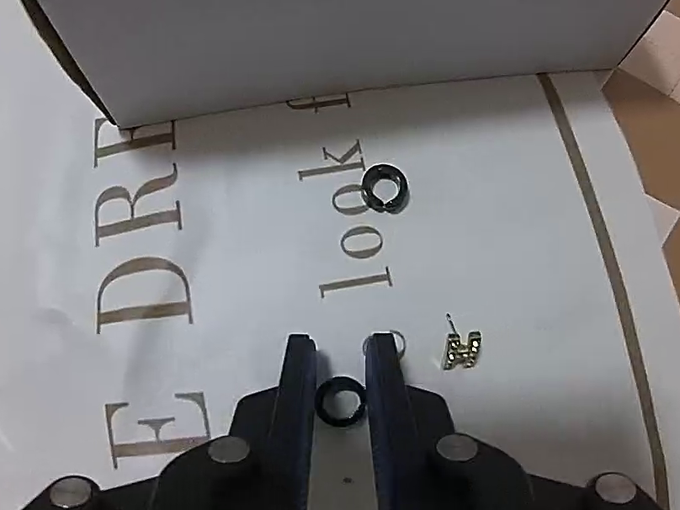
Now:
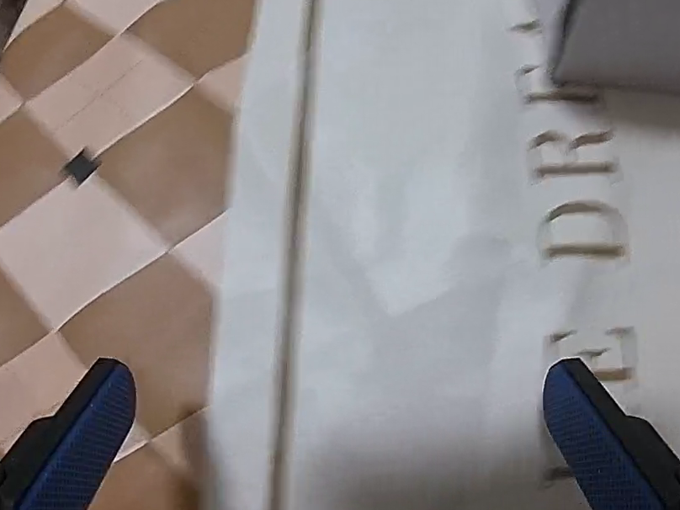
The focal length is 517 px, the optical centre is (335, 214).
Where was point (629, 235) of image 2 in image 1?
[190, 289]
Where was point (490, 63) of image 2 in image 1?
[65, 125]
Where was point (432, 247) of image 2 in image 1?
[5, 327]
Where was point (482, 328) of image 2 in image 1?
[50, 403]
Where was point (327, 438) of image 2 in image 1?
out of view
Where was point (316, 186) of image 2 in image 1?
out of view
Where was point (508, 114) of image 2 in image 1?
[81, 172]
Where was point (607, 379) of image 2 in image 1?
[179, 450]
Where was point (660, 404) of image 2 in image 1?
hidden
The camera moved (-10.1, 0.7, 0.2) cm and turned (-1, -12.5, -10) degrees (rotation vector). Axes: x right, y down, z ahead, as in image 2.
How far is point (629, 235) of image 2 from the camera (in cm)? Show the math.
Match in image 1: (190, 289)
Lens distortion: too large to triangulate
Depth by eye ≈ 14.0 cm
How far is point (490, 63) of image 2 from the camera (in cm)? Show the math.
Match in image 1: (65, 125)
Lens distortion: too large to triangulate
Depth by eye ≈ 16.6 cm
